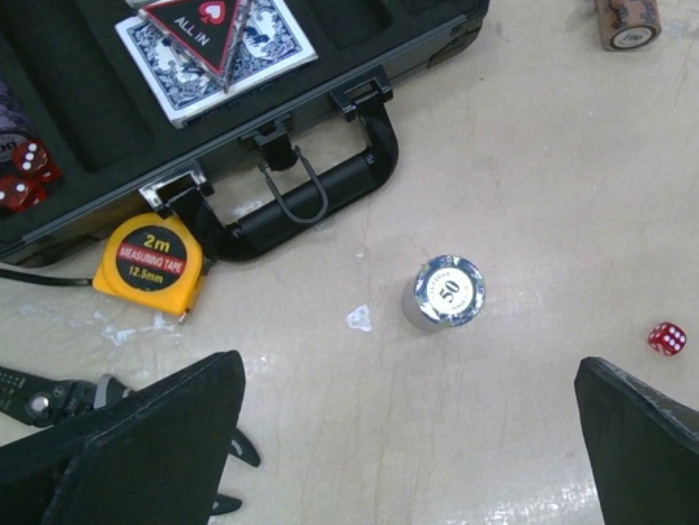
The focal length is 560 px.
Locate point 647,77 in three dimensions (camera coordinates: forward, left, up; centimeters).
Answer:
(39.9, -22.6, 14.1)

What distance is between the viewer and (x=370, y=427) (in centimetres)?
35.8

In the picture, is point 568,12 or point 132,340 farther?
point 568,12

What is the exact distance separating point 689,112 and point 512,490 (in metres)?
0.307

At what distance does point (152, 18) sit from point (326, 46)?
94 mm

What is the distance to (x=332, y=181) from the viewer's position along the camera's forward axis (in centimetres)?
35.9

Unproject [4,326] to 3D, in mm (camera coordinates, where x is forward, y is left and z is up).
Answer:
(368, 203, -39)

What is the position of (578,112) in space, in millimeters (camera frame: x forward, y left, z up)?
(393, -168, 110)

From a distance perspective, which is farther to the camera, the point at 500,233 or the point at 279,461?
the point at 500,233

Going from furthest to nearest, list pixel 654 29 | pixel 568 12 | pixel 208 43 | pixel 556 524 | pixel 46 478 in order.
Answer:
pixel 568 12
pixel 654 29
pixel 556 524
pixel 208 43
pixel 46 478

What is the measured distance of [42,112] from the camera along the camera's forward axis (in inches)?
13.15

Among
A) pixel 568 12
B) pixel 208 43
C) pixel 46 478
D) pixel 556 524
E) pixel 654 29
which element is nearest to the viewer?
pixel 46 478

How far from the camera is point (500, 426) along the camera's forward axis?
35.7cm

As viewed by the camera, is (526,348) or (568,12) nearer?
(526,348)

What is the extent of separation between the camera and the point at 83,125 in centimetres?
35.2

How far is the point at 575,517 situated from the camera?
34.8 cm

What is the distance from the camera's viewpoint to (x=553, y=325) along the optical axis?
0.368m

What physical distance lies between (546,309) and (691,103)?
0.201 metres

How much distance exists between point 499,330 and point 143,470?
11.73 inches

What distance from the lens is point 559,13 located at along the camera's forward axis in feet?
1.333

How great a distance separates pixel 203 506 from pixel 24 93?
11.45 inches

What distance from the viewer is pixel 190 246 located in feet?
1.167

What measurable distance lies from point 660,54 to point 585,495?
0.331 m
